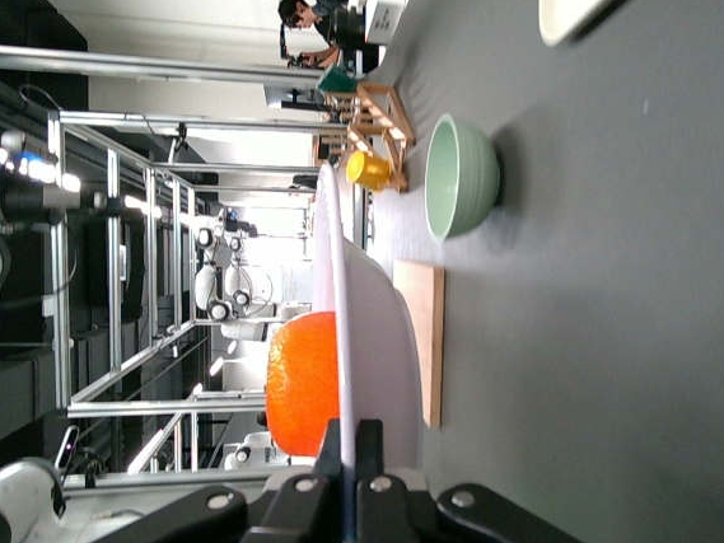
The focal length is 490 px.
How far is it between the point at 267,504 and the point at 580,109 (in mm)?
354

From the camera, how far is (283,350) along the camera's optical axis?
201 mm

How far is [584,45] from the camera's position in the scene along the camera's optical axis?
14.09 inches

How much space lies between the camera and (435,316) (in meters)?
0.716

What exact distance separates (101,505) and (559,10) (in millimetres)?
1488

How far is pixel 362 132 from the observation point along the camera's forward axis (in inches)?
44.96

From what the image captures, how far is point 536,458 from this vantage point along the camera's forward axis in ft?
1.380

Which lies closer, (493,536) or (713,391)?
(493,536)

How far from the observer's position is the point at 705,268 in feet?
0.800

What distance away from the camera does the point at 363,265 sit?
185 mm

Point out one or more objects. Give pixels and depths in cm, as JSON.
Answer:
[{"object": "orange", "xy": [299, 382], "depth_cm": 19.1}, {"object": "plate", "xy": [381, 342], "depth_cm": 17.3}]

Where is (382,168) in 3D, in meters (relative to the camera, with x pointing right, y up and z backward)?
(0.041, 0.207, -0.993)

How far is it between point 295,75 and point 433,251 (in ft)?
3.245

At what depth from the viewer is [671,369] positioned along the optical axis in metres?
0.264

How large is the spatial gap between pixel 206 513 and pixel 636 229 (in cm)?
28.9

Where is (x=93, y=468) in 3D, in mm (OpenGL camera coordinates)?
(-741, -546, -1361)

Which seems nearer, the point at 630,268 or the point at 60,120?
the point at 630,268

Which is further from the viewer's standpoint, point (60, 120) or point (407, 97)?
point (60, 120)
